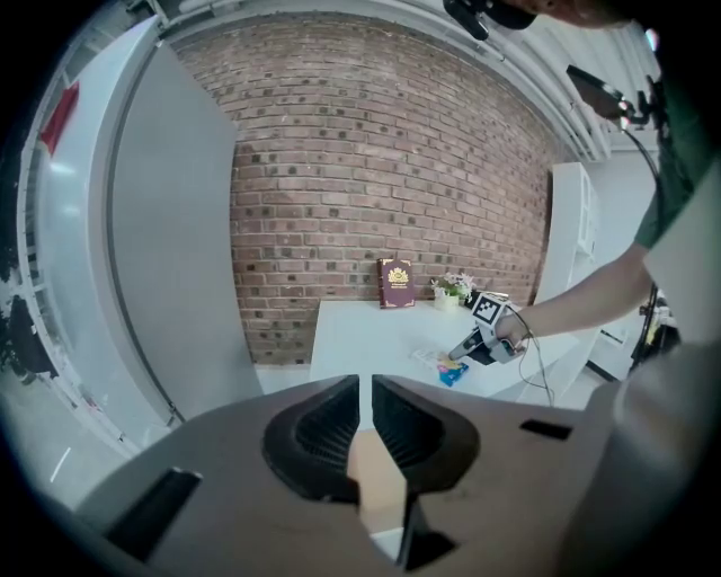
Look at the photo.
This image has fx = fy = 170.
Find the distance between the spot at pixel x=393, y=133 and the camera.

62.6 cm.

Find the distance between the spot at pixel x=259, y=380 and the camera.

83.9 cm.

Determine whether the spot at pixel x=242, y=302 or the spot at pixel x=456, y=273 is closer to the camera.

The spot at pixel x=242, y=302.

Tell me the distance from the viewpoint to the spot at pixel x=414, y=363.

43.2 cm.

How far apart, point to point, are the spot at pixel x=393, y=133 and the spot at pixel x=283, y=367?

135.8 cm.

